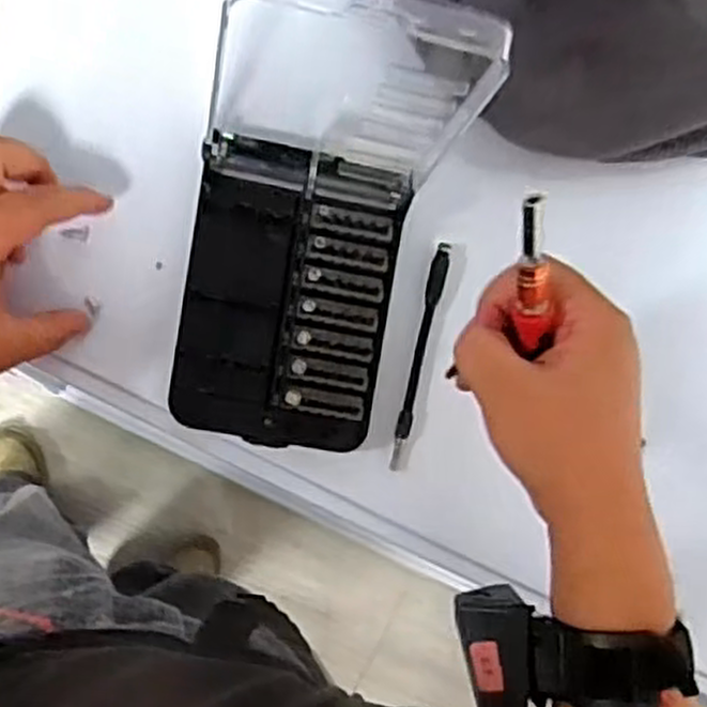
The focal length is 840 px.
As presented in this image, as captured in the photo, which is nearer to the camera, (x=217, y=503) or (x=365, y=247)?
(x=365, y=247)

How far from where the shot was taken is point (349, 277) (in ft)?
1.536

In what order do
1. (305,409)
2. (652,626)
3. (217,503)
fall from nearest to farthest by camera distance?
1. (652,626)
2. (305,409)
3. (217,503)

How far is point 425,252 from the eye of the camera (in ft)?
1.632

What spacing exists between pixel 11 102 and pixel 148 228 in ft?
0.318

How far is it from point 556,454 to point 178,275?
0.727ft

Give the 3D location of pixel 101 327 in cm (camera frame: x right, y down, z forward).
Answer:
(-13.8, -1.2, 46.1)

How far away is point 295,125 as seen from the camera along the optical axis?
0.489m

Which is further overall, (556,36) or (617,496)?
(556,36)

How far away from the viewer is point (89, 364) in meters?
0.451

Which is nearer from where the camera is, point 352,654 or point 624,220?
point 624,220

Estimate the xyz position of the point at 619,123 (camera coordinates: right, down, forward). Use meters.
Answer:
(0.139, -0.116, 0.503)

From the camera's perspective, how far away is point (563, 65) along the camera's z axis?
49.1 cm

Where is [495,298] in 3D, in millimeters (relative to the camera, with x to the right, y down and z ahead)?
(61, -20, 394)

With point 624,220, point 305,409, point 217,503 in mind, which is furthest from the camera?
point 217,503

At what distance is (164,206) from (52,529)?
46.9cm

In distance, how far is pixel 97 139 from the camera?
1.545ft

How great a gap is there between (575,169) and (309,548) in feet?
3.251

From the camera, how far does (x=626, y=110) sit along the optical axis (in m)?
0.501

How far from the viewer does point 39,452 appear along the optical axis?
4.187 feet

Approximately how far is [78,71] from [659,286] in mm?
353

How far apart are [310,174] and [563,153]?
141 millimetres

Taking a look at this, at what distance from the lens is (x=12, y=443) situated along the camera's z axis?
1.238m
